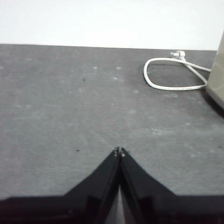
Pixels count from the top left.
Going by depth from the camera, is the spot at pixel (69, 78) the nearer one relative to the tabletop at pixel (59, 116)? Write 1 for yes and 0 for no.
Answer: 0
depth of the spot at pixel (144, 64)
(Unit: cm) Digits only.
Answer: 58.8
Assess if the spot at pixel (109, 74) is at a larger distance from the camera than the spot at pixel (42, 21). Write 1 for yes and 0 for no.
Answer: 0
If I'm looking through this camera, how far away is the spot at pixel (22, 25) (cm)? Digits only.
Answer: 68.9
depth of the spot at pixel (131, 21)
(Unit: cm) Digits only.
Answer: 71.7
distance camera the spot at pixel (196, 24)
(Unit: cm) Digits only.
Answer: 74.6
